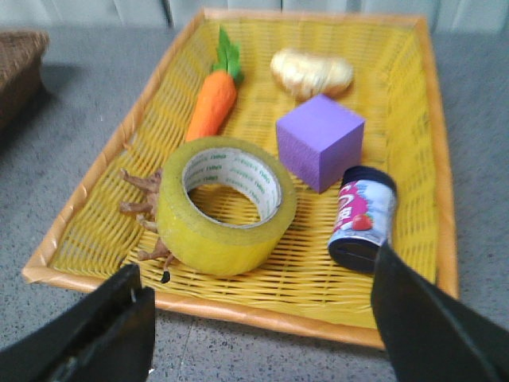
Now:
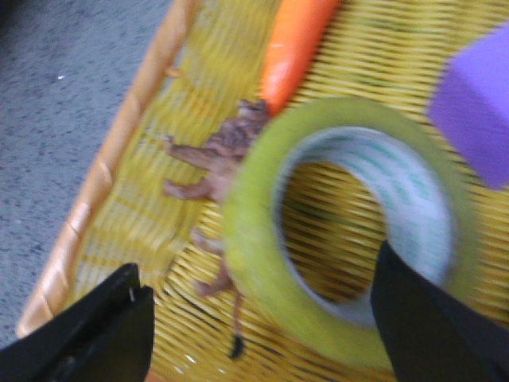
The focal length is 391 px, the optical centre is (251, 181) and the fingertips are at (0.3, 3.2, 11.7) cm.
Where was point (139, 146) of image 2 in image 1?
[105, 181]
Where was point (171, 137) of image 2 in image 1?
[125, 170]
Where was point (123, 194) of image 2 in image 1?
[93, 206]
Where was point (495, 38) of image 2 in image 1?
[301, 108]
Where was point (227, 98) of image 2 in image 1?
[160, 163]
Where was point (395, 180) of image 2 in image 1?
[256, 181]
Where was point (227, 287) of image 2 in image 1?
[161, 256]
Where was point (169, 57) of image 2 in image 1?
[126, 138]
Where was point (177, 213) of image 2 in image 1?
[127, 224]
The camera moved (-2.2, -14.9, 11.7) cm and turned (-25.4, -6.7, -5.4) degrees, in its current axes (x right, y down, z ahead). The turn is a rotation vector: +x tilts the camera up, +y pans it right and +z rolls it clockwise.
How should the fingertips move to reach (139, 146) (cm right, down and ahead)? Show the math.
Match in image 1: (105, 181)
Lens distortion: small
With the camera's turn undone = (105, 181) rotated by (25.4, 6.7, 5.4) degrees = (152, -14)
Shift in y = -14 - 146 = -160 px
Pixels from centre = -14 - 181 = -195 px
Depth = (focal length * move down - pixels from centre * move ahead) / shift = (391 * (-14.9) - (-195) * 11.7) / (-160) = (-5825.9 - (-2281.5)) / (-160) = -3544.4 / (-160) = 22.2 cm
Right of the camera = (x - centre x) * depth / focal length = (139 - 251) * 22.2 / 391 = -6.4 cm
Down from the camera = (y - centre y) * depth / focal length = (146 - 181) * 22.2 / 391 = -2.0 cm
Offset = (right, down, depth) - fingertips = (-6.4, -2.0, 22.2) - (0.3, 3.2, 11.7) = (-6.7, -5.2, 10.5) cm
Between the fingers? no
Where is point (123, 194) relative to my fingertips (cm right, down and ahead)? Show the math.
Match in image 1: (93, 206)
Lens distortion: small
With the camera's turn undone = (93, 206) rotated by (25.4, 6.7, 5.4) degrees = (141, 14)
Shift in y = 14 - 194 = -180 px
Pixels from centre = 14 - 181 = -167 px
Depth = (focal length * move down - pixels from centre * move ahead) / shift = (391 * (-14.9) - (-167) * 11.7) / (-180) = (-5825.9 - (-1953.9)) / (-180) = -3872 / (-180) = 21.5 cm
Right of the camera = (x - centre x) * depth / focal length = (123 - 251) * 21.5 / 391 = -7.0 cm
Down from the camera = (y - centre y) * depth / focal length = (194 - 181) * 21.5 / 391 = 0.7 cm
Offset = (right, down, depth) - fingertips = (-7.0, 0.7, 21.5) - (0.3, 3.2, 11.7) = (-7.3, -2.5, 9.8) cm
Between the fingers? no
